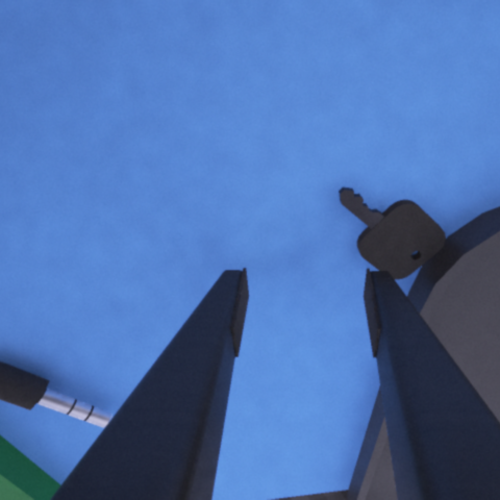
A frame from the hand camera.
Along the gripper's pointing direction, how far is the fingertip plane from the key at (395, 234)? No need to be exact.
=> Approximately 1 cm.
How far ahead, along the approach direction, is the point at (454, 219) from the gripper fingers? No need to be exact.
=> I'd say 2 cm.
The plug at (31, 392) or the point at (221, 36) — which is the hand nearer to?
=> The point at (221, 36) is closer.
sideways offset the key at (395, 234) vs gripper
No need to be exact.
=> About 3 cm to the right.
